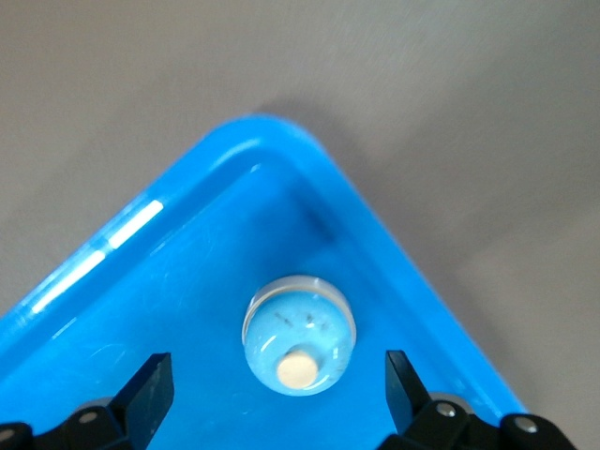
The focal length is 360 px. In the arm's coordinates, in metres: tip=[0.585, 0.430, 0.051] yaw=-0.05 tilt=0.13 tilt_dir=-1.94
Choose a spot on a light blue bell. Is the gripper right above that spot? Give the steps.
Light blue bell: at (301, 333)
Where the gripper would land: (282, 335)
Error right in the picture ≈ 0.010 m
Error up in the picture ≈ 0.001 m
Picture right, in the arm's axes = (cos(yaw), sin(yaw)) = (cos(-0.05), sin(-0.05)) = (0.999, -0.050)
Picture up, in the arm's axes = (-sin(yaw), cos(yaw)) = (0.050, 0.999)
Move = error right × picture right + error up × picture up = 0.010 × (0.999, -0.050) + 0.001 × (0.050, 0.999) = (0.010, 0.000) m
New position = tip + move = (0.585, 0.430) + (0.010, 0.000) = (0.595, 0.430) m
Distance to move = √(0.010² + 0.000²) = 0.010 m
Lined up (within 0.02 m)? 0.010 < 0.02, so yes
